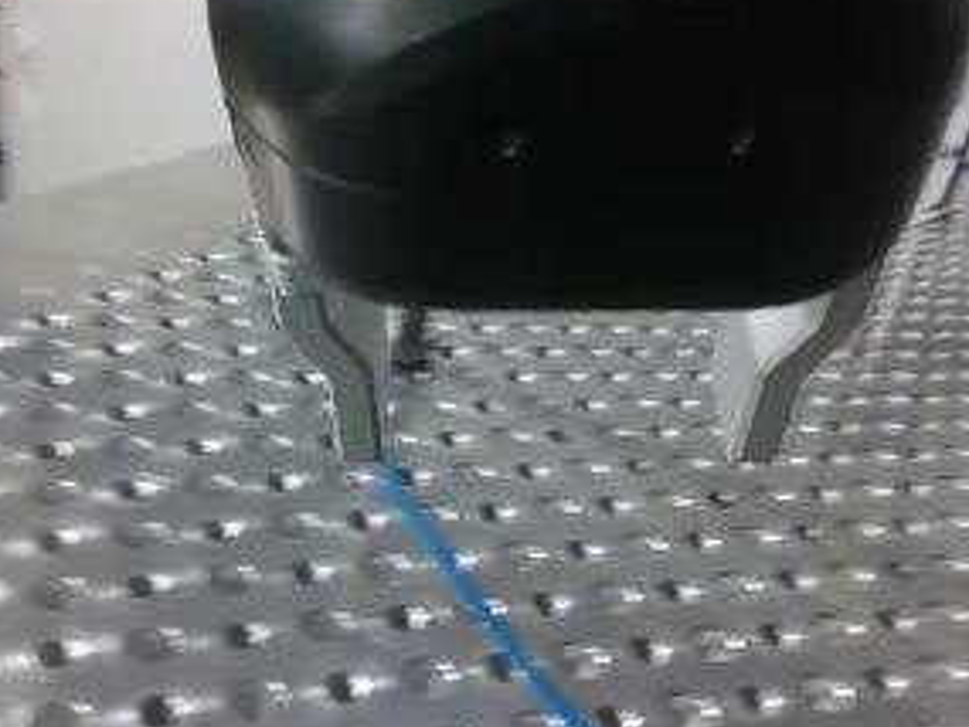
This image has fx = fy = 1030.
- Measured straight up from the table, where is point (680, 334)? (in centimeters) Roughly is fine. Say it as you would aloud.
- zero centimetres
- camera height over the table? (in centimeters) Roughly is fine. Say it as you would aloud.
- twelve centimetres
